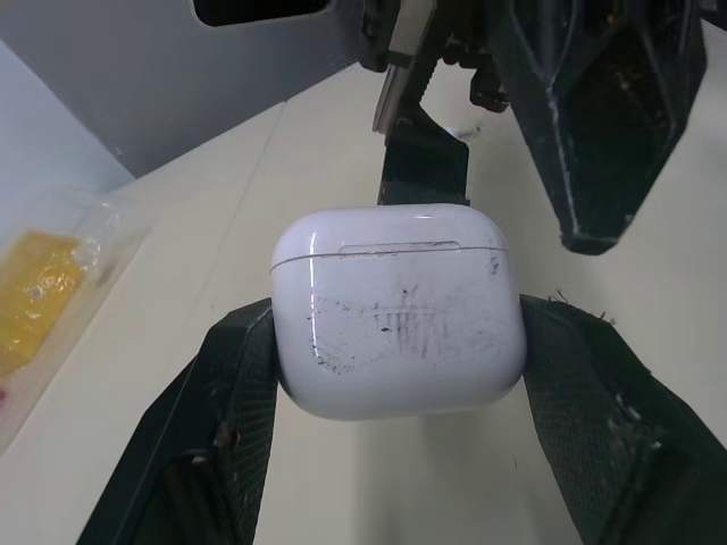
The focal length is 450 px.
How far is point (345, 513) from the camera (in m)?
0.173
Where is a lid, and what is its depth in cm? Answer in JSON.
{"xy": [402, 227], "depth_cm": 8.9}
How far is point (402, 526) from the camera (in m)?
0.160
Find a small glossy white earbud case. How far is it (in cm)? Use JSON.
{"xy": [398, 315], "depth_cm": 8.2}
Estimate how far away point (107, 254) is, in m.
0.502
